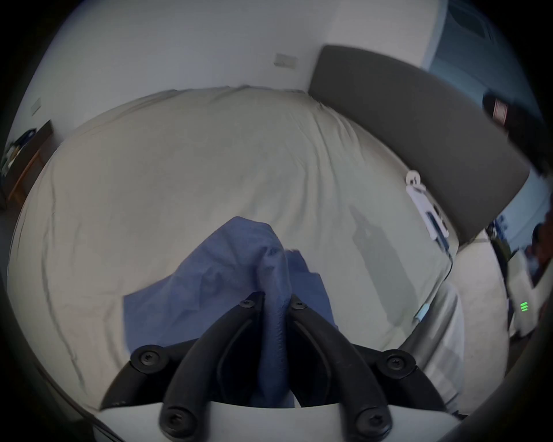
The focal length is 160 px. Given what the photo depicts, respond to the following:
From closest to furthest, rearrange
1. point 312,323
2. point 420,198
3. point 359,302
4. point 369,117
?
point 312,323
point 359,302
point 420,198
point 369,117

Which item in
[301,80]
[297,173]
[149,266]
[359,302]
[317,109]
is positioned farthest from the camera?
[301,80]

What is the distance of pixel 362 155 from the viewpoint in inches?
22.37

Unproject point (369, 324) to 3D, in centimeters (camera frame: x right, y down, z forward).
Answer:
(16.1, 17.8, 21.9)

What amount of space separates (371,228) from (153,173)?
54.2 cm

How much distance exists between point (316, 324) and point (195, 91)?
4.338 feet

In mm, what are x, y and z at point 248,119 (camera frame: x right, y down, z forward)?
(-111, -406, 560)

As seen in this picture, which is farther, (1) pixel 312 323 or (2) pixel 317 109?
(2) pixel 317 109

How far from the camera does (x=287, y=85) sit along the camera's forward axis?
1036 mm

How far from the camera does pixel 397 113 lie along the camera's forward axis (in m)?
0.575

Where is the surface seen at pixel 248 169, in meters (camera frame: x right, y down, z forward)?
(-0.067, -0.125, 0.376)

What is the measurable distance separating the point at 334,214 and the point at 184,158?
15.64 inches

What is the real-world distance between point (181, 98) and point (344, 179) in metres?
1.007

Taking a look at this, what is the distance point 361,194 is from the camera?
0.410 meters

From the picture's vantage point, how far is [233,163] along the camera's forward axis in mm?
380

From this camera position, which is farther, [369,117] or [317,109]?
[317,109]

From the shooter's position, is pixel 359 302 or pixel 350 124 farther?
pixel 350 124

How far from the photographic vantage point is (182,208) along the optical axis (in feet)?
0.920

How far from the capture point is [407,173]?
1.970ft

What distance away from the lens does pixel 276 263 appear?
0.399 ft

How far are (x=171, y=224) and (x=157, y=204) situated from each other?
6.5 cm

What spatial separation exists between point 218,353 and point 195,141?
0.519 metres

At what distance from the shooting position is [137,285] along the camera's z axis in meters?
0.184
